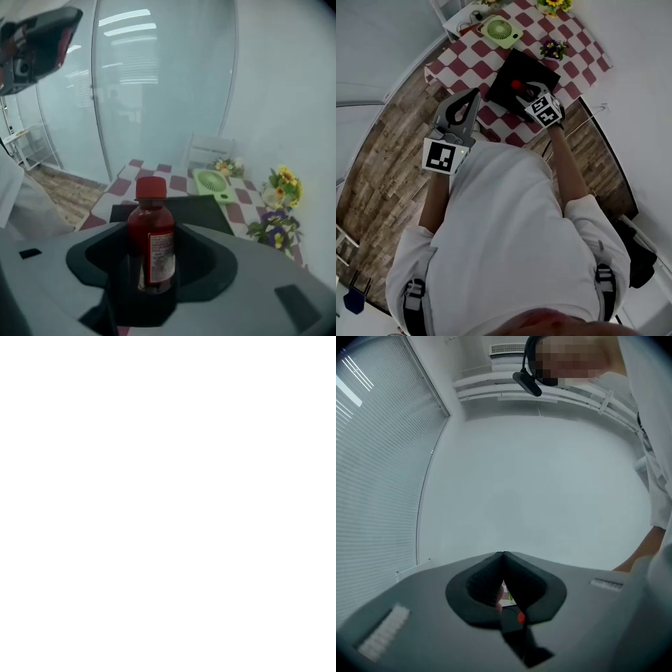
How far are the small dark-red bottle at (151,245) and the spot at (135,125) from each other? [millimetres] Number only. 855
How far are the box at (210,211) and the spot at (163,252) from each other? [millimetres] Number only. 200
How far are the spot at (139,81) and the spot at (153,262) from each other? [millimetres] Number only. 906
